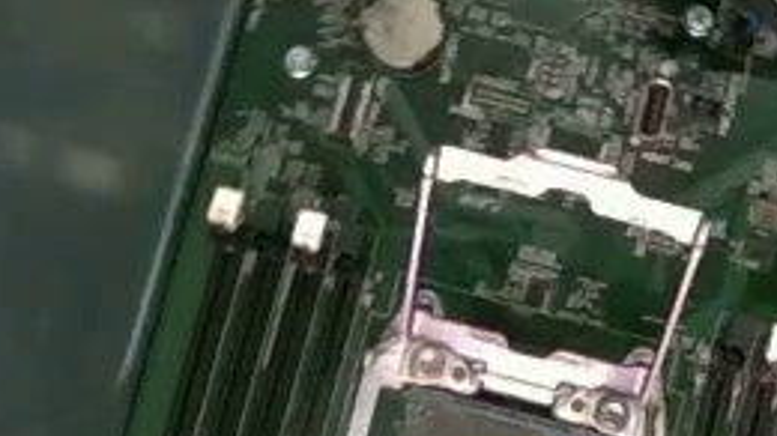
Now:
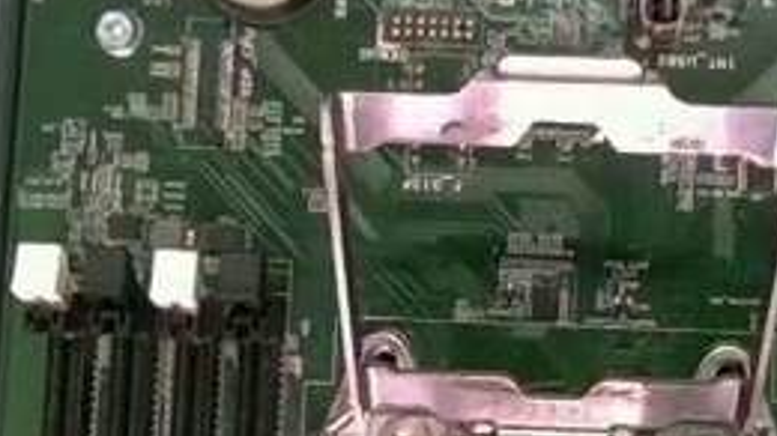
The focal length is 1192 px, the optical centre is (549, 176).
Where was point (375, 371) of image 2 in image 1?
[418, 314]
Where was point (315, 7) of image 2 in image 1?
[428, 72]
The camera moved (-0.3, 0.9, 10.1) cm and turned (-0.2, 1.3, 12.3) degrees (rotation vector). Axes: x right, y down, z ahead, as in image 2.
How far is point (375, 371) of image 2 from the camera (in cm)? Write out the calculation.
Same point in image 1: (418, 314)
Lens distortion: small
Without the rotation = (418, 314) rotated by (0.2, -1.3, -12.3) degrees = (423, 338)
Shift in x = 423 - 375 = 48 px
Pixels from centre = 423 - 549 = -126 px
Depth = (focal length * move right - pixels from centre * move ahead) / shift = (1192 * (-0.3) - (-126) * 10.1) / 48 = (-357.6 - (-1272.6)) / 48 = 915 / 48 = 19.1 cm
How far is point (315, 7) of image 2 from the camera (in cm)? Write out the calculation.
Same point in image 1: (428, 72)
Lens distortion: small
Without the rotation = (428, 72) rotated by (0.2, -1.3, -12.3) degrees = (381, 99)
Shift in y = 99 - 7 = 92 px
Pixels from centre = 99 - 176 = -77 px
Depth = (focal length * move down - pixels from centre * move ahead) / shift = (1192 * 0.9 - (-77) * 10.1) / 92 = (1072.8 - (-777.7)) / 92 = 1850.5 / 92 = 20.1 cm
